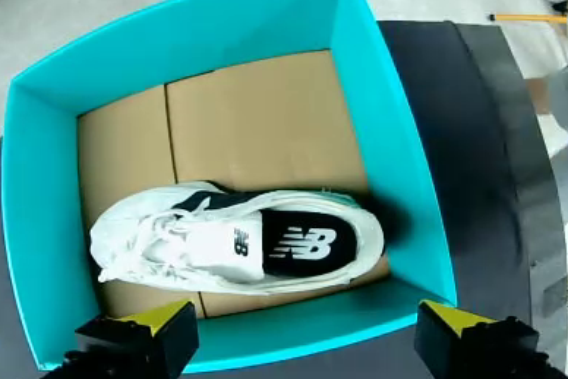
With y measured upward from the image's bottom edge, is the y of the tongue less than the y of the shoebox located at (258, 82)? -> yes
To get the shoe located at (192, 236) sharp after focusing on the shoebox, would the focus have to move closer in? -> yes
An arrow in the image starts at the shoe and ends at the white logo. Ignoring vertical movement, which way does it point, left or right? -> right
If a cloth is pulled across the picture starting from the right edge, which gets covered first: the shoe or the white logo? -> the white logo
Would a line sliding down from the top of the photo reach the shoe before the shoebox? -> no
